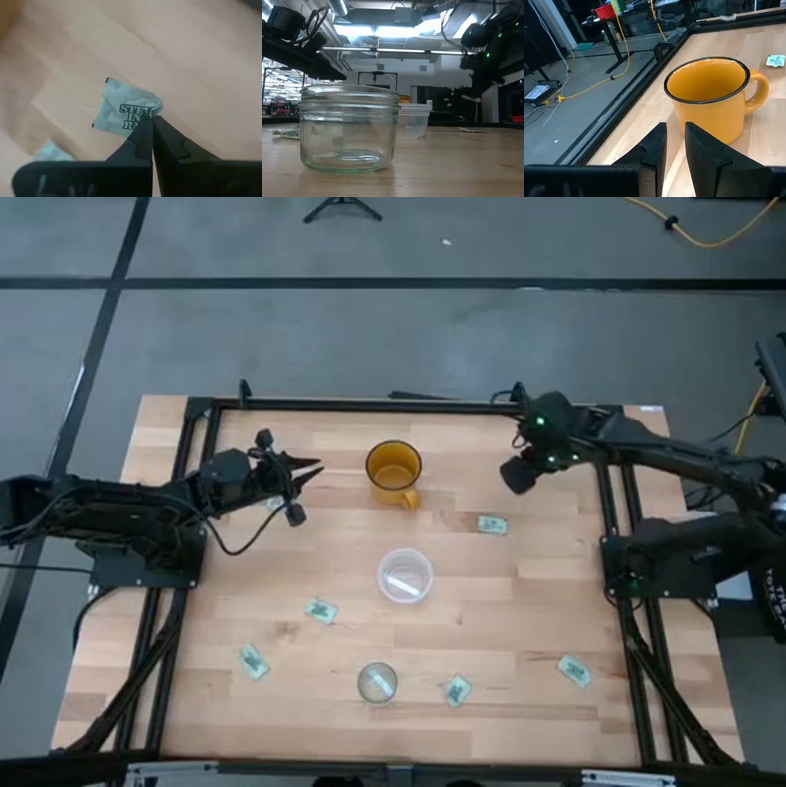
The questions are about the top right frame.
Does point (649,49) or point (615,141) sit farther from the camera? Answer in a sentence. It would be point (649,49).
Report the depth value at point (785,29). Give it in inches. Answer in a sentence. It's 19.3 inches away.
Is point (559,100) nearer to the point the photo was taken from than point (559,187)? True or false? false
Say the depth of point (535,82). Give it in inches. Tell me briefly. Depth: 135.6 inches.
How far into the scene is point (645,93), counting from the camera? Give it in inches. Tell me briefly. Roughly 17.2 inches from the viewpoint.
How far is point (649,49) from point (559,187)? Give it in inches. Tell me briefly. About 132.0 inches.
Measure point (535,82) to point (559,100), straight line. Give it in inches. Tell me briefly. Just about 47.0 inches.
